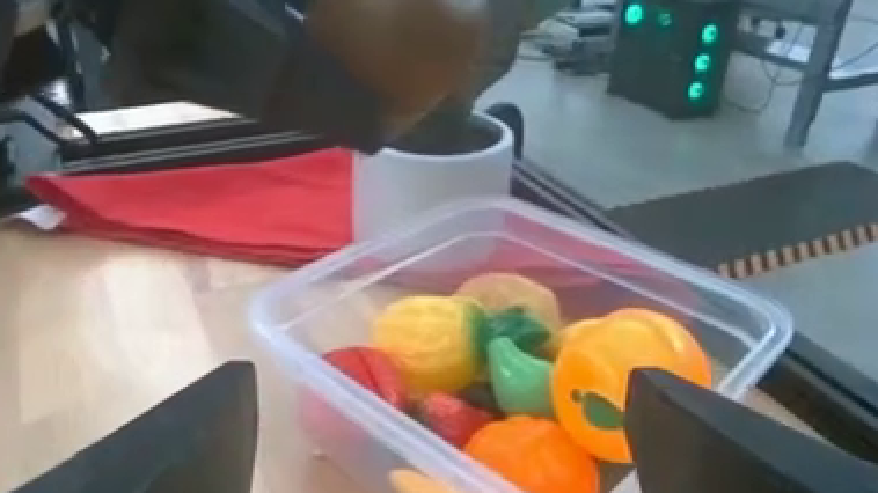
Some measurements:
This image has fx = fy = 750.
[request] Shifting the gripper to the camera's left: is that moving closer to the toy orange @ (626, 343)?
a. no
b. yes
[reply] a
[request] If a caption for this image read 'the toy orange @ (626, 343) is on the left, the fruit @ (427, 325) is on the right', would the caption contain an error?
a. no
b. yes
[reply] b
